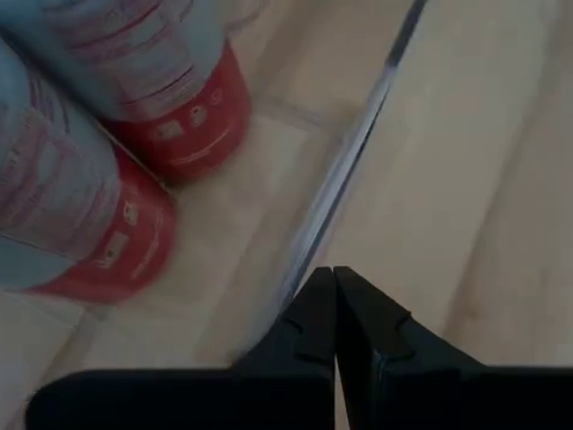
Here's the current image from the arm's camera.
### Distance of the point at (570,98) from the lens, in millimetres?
It's roughly 189 millimetres from the lens.

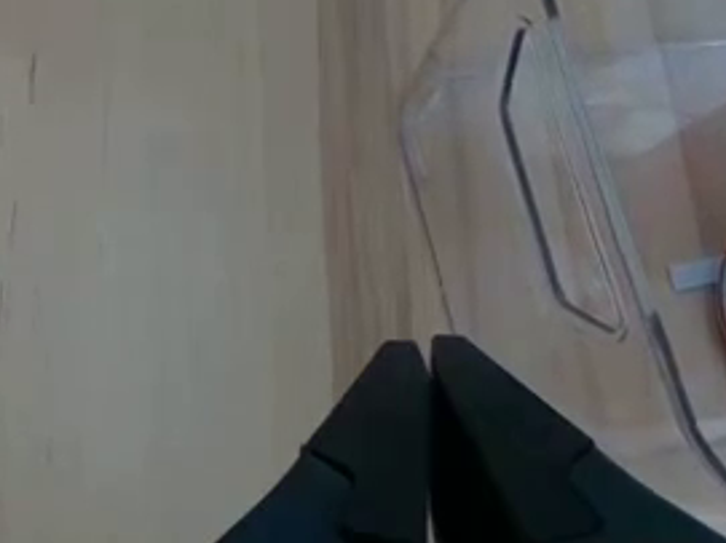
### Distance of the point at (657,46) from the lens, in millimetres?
It's roughly 348 millimetres from the lens.

